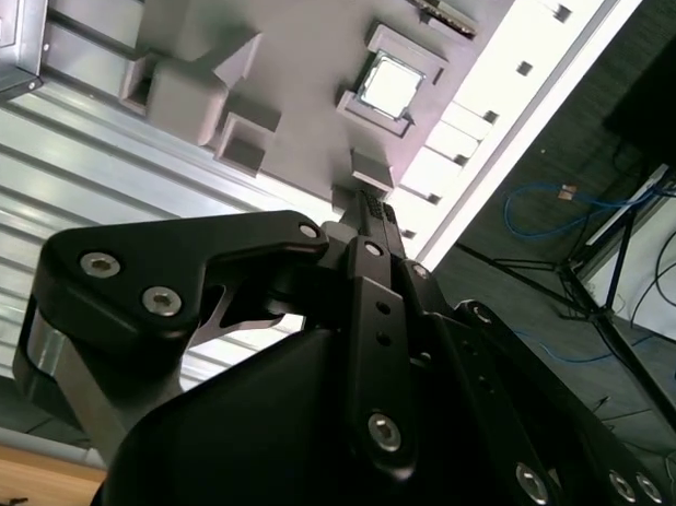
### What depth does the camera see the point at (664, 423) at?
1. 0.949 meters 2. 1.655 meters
1. 0.949 meters

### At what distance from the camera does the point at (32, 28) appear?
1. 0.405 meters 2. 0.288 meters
2. 0.288 meters

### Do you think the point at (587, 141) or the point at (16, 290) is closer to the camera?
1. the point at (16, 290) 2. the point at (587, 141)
1. the point at (16, 290)

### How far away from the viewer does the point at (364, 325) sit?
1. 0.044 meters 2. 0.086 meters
2. 0.086 meters

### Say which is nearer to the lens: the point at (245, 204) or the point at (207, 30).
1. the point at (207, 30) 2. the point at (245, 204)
1. the point at (207, 30)

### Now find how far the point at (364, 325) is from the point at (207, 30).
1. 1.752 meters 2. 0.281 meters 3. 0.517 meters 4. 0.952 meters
2. 0.281 meters

